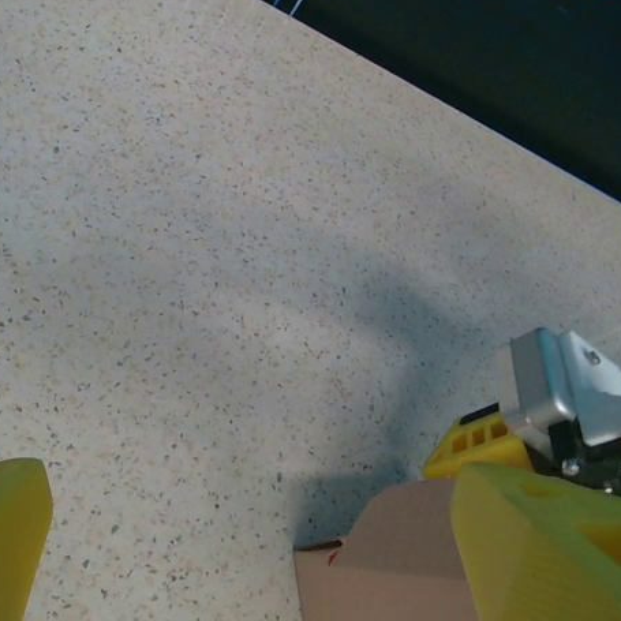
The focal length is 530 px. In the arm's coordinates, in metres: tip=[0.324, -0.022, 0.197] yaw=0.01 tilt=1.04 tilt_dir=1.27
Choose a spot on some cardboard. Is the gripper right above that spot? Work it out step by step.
Cardboard: pixel (396, 569)
Going straight down, the gripper lands at: (61, 538)
Error right in the picture ≈ 0.109 m
Error up in the picture ≈ -0.011 m
Picture right, in the arm's axes = (cos(yaw), sin(yaw)) = (cos(0.01), sin(0.01)) = (1.000, 0.010)
Picture up, in the arm's axes = (-sin(yaw), cos(yaw)) = (-0.010, 1.000)
Move = error right × picture right + error up × picture up = 0.109 × (1.000, 0.010) + (-0.011) × (-0.010, 1.000) = (0.109, -0.010) m
Target = tip + move = (0.324, -0.022) + (0.109, -0.010) = (0.433, -0.032) m
Length of the move = √(0.109² + (-0.010)²) = 0.109 m
Lined up (within 0.02 m)? 0.109 ≥ 0.02, so no
